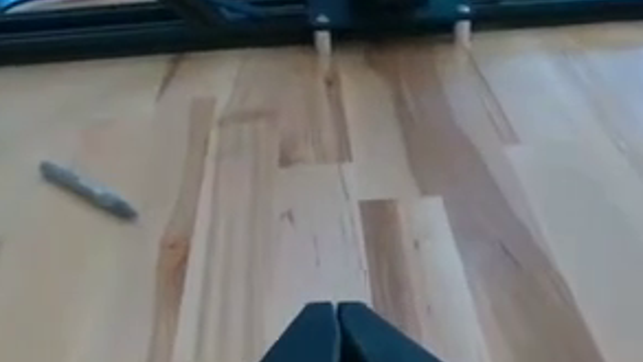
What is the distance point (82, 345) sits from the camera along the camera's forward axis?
29.9cm

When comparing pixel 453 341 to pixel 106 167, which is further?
pixel 106 167

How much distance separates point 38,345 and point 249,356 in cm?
9.4

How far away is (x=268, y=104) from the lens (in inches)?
18.94

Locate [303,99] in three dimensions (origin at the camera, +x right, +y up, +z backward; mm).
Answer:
(-13, 54, -485)

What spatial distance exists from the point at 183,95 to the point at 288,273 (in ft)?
0.691

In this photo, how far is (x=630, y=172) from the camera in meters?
0.397

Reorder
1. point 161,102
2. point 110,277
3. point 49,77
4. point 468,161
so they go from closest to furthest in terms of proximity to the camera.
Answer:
point 110,277, point 468,161, point 161,102, point 49,77

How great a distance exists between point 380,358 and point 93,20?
1.832 ft

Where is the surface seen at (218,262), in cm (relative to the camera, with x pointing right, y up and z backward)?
(-5.1, -4.0, -34.4)

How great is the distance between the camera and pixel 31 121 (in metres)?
0.475

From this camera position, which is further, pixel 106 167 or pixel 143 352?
pixel 106 167

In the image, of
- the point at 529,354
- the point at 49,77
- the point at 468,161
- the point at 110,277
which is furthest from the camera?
the point at 49,77

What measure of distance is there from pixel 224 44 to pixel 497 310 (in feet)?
1.099

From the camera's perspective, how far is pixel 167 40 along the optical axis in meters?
0.558

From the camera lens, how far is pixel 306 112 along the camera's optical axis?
470mm

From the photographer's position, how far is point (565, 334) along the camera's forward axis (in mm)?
297

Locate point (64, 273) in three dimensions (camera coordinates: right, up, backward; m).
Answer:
(-0.127, -0.045, -0.341)

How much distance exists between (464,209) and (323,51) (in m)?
0.215

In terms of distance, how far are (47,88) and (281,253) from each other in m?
0.271

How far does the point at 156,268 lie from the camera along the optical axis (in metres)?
0.341

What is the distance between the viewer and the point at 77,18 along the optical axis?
1.929 ft

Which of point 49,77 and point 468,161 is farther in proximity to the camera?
point 49,77
